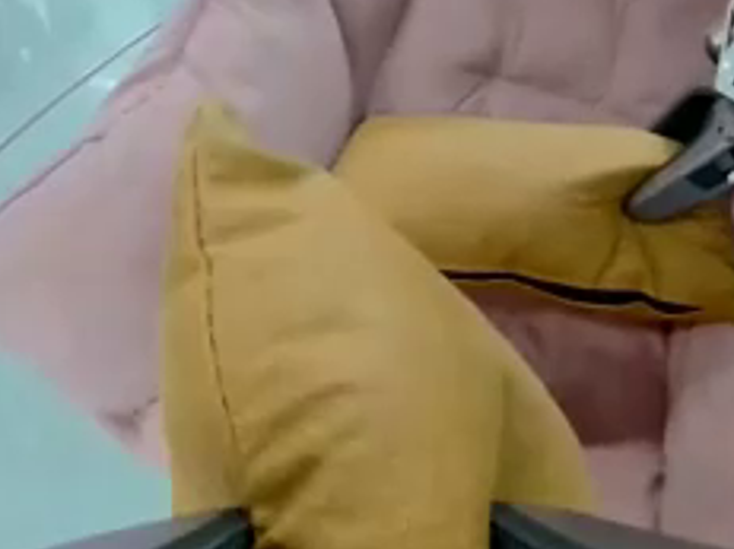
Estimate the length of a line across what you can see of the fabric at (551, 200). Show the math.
Physical span ≈ 13.5 cm
Endpoints: (545, 296), (557, 125)
Apparent span = √((557 − 545)² + (296 − 125)²) = 171 px
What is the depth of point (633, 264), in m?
0.33
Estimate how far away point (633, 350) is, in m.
0.38
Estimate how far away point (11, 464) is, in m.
0.72
